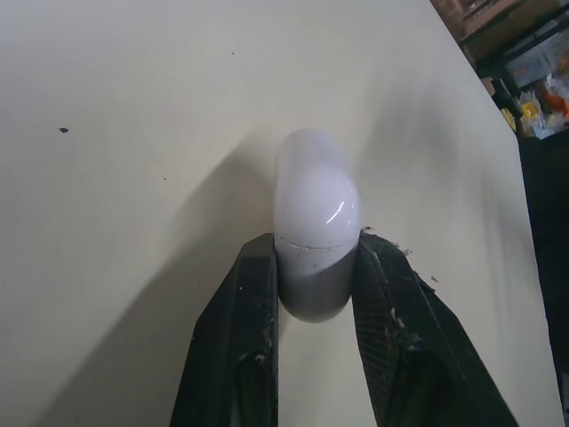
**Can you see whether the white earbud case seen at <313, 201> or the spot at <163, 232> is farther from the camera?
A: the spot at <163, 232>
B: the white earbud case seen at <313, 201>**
A: the spot at <163, 232>

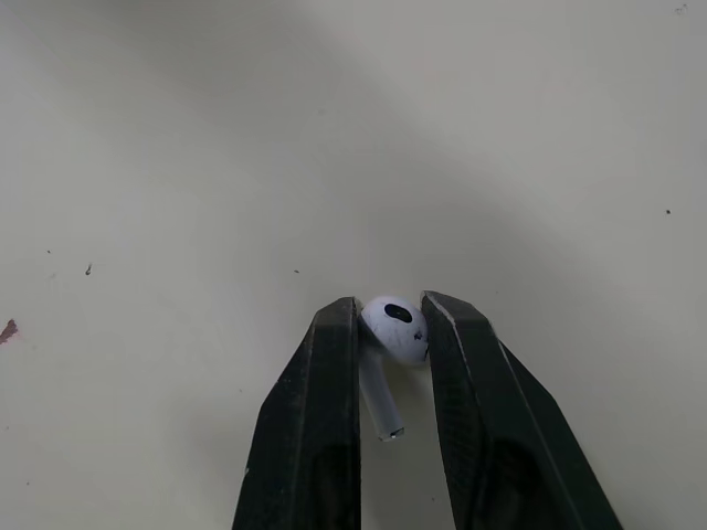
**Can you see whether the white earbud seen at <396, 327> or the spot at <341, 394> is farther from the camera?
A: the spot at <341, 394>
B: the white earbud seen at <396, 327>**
B: the white earbud seen at <396, 327>

